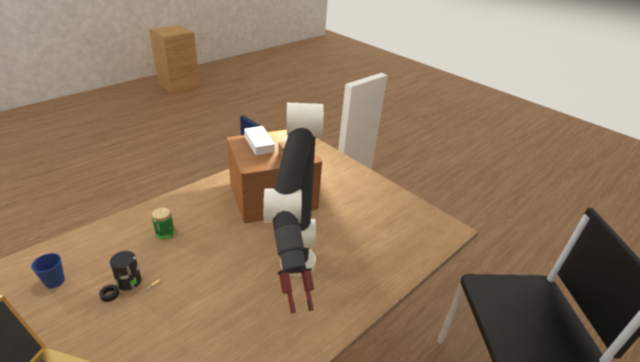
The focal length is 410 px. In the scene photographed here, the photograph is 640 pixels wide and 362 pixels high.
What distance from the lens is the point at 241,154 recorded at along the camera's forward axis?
1556 millimetres

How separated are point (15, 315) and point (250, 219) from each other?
770mm

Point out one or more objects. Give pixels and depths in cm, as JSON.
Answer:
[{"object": "can", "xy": [125, 270], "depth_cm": 123.8}, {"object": "jar", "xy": [163, 223], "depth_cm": 143.8}, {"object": "cup", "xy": [50, 275], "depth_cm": 124.0}]

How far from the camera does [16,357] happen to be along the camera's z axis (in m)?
1.028

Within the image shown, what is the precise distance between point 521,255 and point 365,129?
1270 mm

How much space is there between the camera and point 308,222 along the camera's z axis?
1299mm

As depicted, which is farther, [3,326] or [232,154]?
[232,154]

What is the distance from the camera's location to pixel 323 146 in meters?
2.111

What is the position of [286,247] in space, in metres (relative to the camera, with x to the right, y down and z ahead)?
(-0.087, 0.174, 1.057)

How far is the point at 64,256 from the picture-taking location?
138.6cm

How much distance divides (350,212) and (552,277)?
0.919 m

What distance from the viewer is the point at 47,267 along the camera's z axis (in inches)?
50.79

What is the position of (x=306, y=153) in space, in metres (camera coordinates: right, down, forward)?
(-0.039, -0.077, 1.139)

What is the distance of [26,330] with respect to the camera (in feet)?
3.454

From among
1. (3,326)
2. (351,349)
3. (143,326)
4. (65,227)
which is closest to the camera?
(3,326)

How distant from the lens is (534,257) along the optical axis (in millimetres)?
2537

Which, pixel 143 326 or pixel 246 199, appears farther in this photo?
pixel 246 199

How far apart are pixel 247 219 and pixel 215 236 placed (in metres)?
0.137
